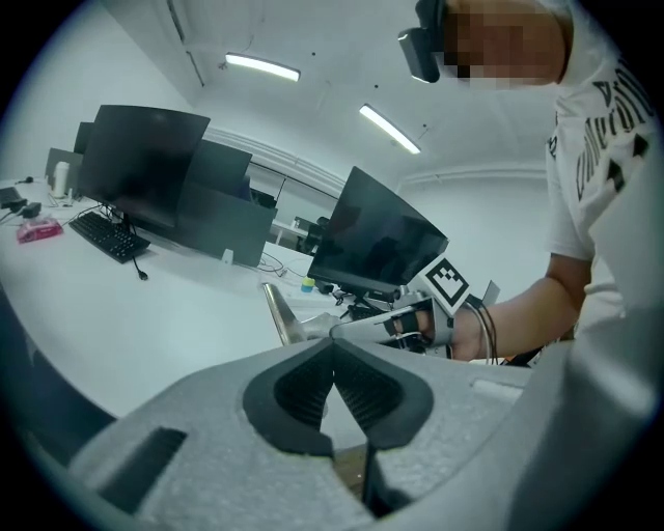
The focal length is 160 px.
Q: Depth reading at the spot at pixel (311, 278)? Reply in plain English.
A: The spot at pixel (311, 278) has a depth from the camera of 0.50m.
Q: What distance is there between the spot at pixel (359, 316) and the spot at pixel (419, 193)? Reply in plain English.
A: The estimated distance from the spot at pixel (419, 193) to the spot at pixel (359, 316) is 3.66m.
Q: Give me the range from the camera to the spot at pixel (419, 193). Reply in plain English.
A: The distance between the lens and the spot at pixel (419, 193) is 3.14m.
